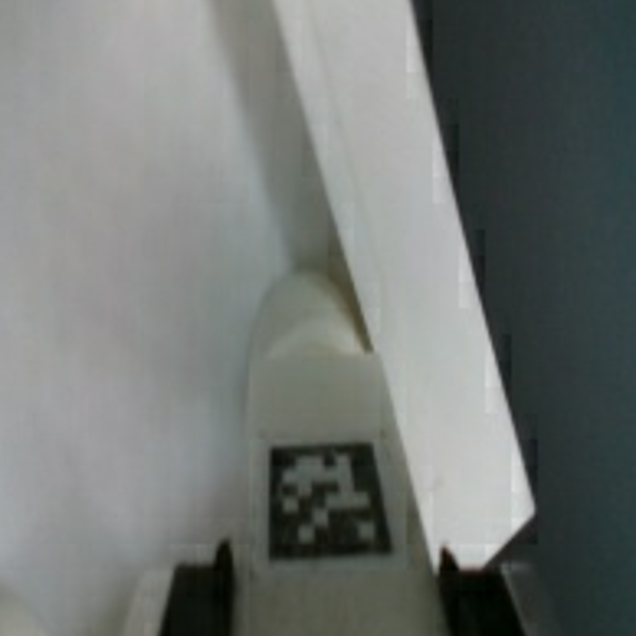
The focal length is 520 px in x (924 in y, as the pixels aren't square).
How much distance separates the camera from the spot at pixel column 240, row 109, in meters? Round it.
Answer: 0.15 meters
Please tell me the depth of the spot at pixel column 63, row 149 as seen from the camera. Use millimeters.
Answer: 144 millimeters
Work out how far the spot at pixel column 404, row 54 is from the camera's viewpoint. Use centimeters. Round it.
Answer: 12 centimeters
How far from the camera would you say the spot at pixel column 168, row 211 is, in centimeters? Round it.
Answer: 15 centimeters
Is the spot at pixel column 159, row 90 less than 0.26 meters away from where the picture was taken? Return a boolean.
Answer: true
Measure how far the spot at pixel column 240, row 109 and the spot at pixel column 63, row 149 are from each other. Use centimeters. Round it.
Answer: 5 centimeters
